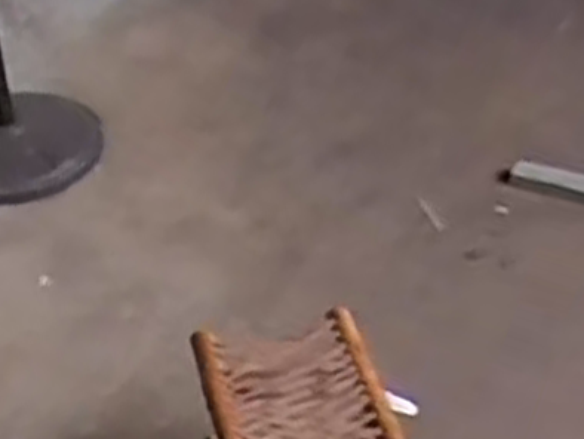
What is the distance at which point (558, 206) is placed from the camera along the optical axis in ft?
7.712

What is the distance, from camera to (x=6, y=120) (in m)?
2.502

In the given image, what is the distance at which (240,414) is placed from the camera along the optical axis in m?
1.565

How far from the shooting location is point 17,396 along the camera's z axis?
200.5 cm

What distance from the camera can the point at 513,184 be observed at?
2548mm

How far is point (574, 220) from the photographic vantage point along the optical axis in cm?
230.7

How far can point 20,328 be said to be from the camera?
2072 millimetres

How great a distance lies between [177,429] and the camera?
1.894 metres

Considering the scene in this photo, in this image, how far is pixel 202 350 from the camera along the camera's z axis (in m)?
1.656
